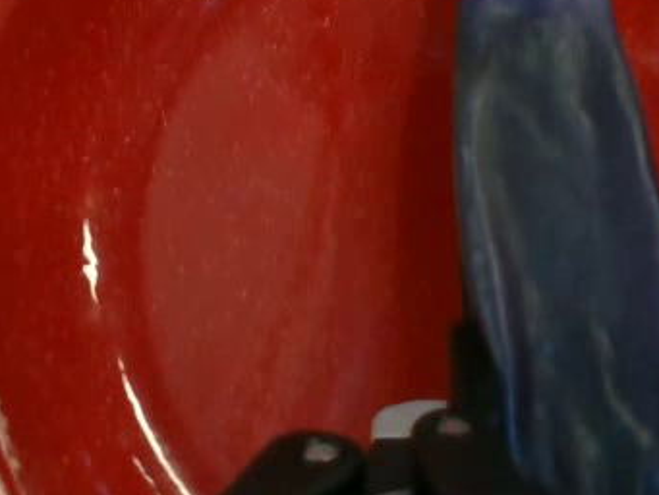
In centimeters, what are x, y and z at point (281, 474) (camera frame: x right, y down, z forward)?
(-0.5, 2.5, 13.2)

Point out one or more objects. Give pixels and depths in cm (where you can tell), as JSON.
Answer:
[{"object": "eggplant", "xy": [573, 283]}, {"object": "red plate", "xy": [138, 306], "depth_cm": 25.2}]

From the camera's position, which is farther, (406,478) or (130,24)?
(130,24)

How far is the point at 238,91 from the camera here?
10.39 inches

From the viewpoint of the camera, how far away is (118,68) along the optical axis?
26.2 cm

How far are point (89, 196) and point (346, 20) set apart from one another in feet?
0.230

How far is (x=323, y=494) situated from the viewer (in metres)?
0.128

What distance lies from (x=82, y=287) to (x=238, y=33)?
2.66 inches

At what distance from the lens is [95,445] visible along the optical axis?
0.236 m

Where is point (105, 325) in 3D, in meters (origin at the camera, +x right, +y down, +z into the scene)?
(-0.047, 0.016, 0.249)

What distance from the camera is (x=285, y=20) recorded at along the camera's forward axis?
26.7 centimetres

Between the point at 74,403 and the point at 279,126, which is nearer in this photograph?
the point at 74,403

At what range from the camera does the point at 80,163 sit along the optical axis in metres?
0.256

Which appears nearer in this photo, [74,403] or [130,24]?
[74,403]

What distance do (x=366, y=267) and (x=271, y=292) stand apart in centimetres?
2.1

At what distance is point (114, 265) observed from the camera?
0.253 m

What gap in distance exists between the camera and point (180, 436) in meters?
0.243

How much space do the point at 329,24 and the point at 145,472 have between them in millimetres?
107
